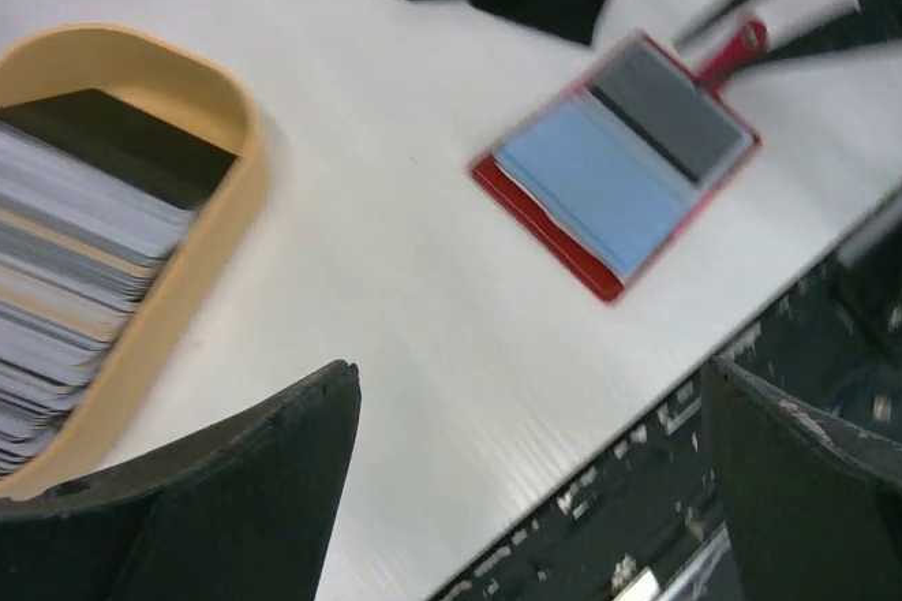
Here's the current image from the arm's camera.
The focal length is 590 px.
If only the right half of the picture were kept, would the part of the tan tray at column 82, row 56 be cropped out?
yes
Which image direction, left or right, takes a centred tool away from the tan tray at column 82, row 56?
right
